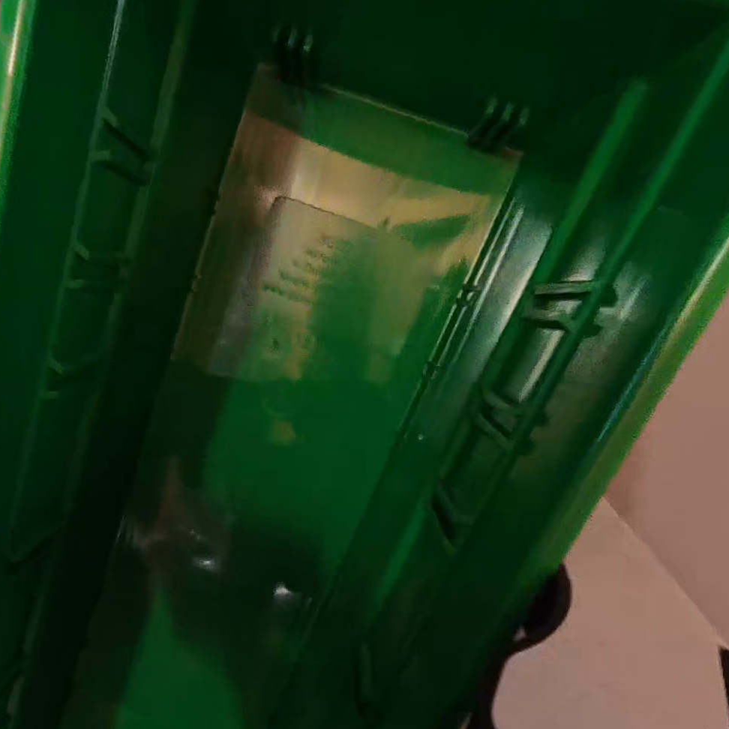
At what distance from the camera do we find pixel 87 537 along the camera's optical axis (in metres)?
0.155

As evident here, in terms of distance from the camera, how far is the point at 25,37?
89 mm

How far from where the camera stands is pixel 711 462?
0.203m

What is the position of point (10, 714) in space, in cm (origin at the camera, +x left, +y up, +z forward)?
(9.5, -9.5, 13.4)

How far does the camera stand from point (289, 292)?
0.180 meters

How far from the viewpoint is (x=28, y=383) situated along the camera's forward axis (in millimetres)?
107

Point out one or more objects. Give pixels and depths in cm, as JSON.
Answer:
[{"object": "green bin", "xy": [289, 238], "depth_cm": 17.9}]

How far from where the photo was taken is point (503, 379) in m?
0.134

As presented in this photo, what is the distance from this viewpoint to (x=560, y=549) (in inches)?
3.79

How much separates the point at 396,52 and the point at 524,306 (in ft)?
0.212

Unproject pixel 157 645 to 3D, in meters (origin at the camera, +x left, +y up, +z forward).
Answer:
(0.071, -0.097, 0.185)

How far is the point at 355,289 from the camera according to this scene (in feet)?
0.593
